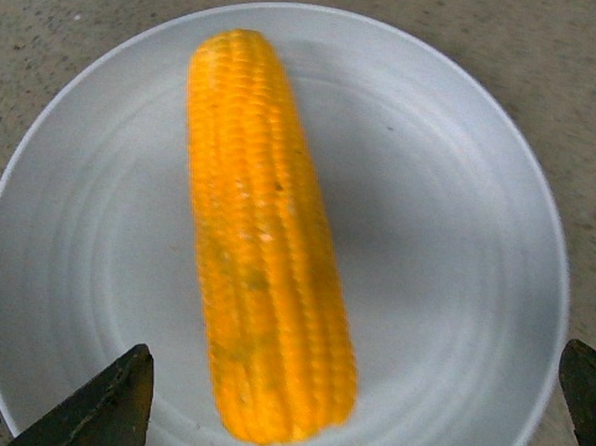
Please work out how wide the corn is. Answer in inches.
1.9 inches
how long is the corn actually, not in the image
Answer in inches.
5.8 inches
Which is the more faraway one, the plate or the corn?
the plate
